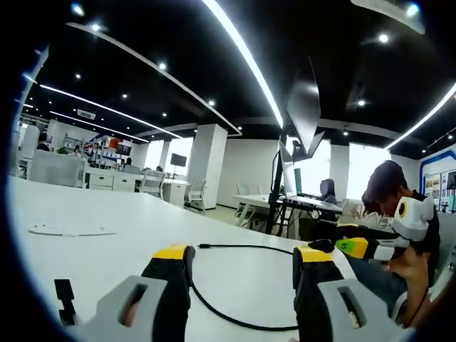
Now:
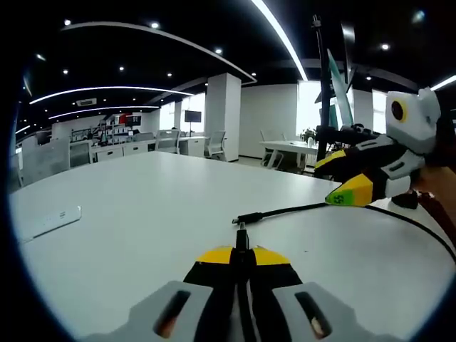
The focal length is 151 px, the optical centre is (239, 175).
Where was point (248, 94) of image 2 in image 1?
[232, 146]
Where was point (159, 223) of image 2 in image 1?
[167, 243]
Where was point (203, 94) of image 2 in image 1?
[191, 139]
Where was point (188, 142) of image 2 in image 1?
[171, 185]
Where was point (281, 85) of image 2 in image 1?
[263, 141]
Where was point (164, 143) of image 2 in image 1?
[149, 182]
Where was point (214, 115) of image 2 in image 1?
[198, 162]
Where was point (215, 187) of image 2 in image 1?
[193, 231]
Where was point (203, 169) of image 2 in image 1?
[186, 218]
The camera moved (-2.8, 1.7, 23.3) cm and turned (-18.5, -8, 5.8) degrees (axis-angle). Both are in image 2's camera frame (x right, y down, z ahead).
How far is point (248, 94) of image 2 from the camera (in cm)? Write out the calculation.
Same point in image 1: (232, 146)
Lens distortion: too large to triangulate
Estimated depth ~ 441.2 cm
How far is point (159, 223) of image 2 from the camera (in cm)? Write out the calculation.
Same point in image 1: (167, 243)
Lens distortion: too large to triangulate
Estimated depth ~ 15.0 cm
